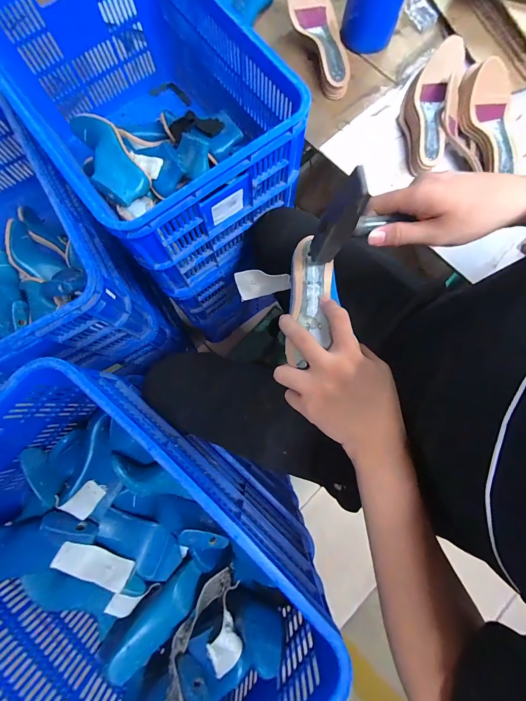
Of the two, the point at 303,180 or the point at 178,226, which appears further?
the point at 303,180

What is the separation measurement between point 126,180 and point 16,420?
54.0cm

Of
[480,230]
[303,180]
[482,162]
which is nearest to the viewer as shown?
[480,230]

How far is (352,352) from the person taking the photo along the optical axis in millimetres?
311

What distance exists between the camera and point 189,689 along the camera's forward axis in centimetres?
47.4

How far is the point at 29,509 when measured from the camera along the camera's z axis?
0.606 m

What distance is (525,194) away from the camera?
0.876 ft

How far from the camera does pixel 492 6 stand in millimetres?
640

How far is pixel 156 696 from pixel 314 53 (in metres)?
1.357

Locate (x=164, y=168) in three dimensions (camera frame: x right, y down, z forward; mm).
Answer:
(-234, -432, 705)

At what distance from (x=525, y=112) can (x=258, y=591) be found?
1162 millimetres

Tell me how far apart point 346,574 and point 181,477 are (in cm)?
120.9

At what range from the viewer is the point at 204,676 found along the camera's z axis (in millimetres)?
496

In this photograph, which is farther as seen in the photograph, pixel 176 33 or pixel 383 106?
pixel 176 33

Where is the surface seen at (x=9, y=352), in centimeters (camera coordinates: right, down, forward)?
(-45.9, 0.3, 54.0)

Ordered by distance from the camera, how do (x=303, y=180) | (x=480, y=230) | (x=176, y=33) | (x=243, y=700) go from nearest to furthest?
(x=480, y=230) → (x=243, y=700) → (x=176, y=33) → (x=303, y=180)

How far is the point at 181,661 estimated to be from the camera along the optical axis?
1.681 feet

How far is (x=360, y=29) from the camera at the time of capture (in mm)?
664

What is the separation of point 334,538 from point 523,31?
166.5cm

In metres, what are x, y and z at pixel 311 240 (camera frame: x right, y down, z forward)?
(0.062, -0.142, 0.384)

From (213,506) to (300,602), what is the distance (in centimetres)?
16.0

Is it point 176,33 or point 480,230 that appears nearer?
point 480,230

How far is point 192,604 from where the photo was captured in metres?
0.577
